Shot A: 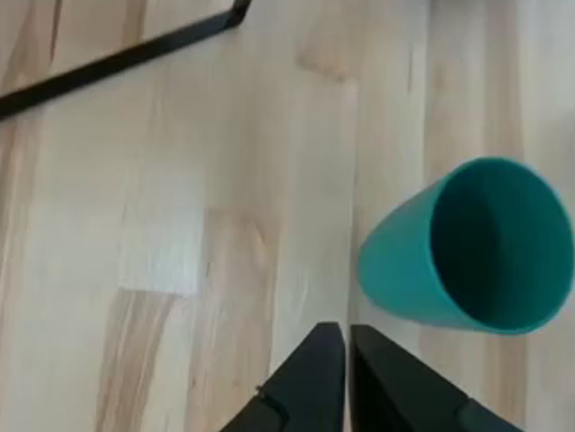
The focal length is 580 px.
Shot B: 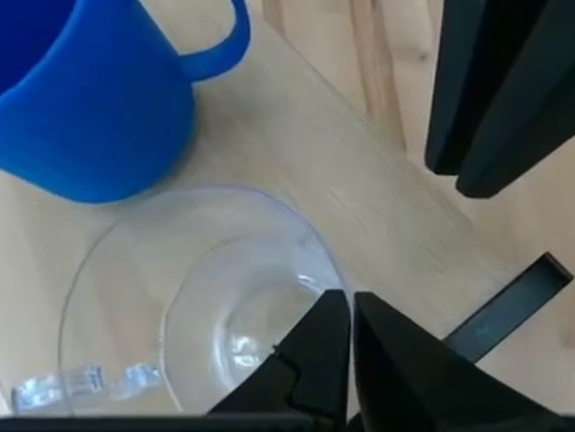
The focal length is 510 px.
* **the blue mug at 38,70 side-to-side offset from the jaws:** 0.095 meters to the left
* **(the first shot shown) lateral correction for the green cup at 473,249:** Right
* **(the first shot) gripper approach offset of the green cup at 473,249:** 0.208 meters
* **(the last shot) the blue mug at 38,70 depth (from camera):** 0.158 meters
